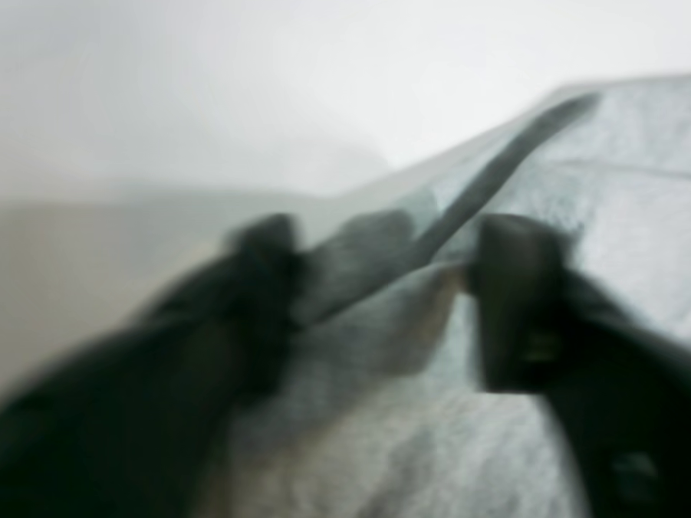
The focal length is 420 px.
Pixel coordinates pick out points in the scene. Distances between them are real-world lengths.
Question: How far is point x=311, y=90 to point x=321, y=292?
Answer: Approximately 0.059 metres

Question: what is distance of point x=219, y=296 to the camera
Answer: Approximately 0.084 metres

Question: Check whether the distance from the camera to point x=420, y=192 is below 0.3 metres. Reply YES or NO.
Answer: YES

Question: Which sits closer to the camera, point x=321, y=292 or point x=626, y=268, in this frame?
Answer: Point x=321, y=292

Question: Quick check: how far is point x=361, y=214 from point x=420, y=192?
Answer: Approximately 0.020 metres

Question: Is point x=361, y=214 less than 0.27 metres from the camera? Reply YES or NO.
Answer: YES

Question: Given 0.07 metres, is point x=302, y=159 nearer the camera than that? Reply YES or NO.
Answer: NO

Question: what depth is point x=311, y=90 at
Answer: Approximately 0.123 metres

